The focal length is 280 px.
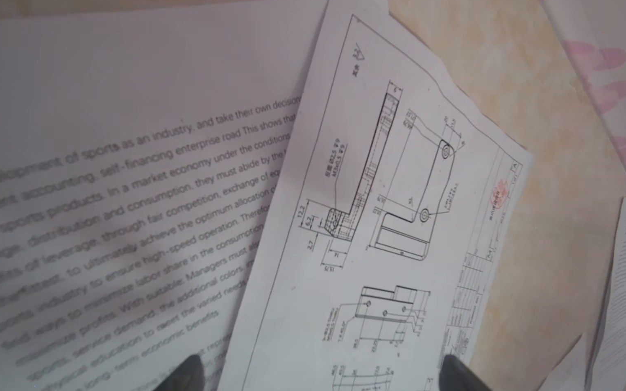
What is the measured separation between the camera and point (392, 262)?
6.50 inches

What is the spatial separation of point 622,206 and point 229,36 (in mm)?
532

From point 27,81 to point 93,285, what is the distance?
0.062 metres

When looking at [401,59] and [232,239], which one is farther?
[401,59]

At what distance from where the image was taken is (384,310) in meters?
0.165

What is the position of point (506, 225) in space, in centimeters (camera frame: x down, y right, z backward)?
(2.4, 16.4, -22.7)

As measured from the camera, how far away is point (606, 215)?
0.345 meters

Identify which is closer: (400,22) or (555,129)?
(400,22)

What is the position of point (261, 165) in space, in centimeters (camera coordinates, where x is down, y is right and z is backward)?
(-1.2, -2.2, -12.2)

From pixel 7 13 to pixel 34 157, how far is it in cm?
3.7

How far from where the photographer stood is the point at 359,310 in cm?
15.6

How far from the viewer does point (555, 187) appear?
26.5 cm

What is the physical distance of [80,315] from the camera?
9.5 centimetres

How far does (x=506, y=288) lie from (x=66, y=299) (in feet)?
0.981

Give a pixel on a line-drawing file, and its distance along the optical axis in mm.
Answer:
[383,223], 158 mm

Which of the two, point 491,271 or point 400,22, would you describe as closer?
point 400,22

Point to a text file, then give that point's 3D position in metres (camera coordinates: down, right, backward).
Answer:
(107, 159), at (-0.011, -0.069, -0.096)

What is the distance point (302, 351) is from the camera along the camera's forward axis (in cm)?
13.9

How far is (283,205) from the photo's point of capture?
5.00 inches
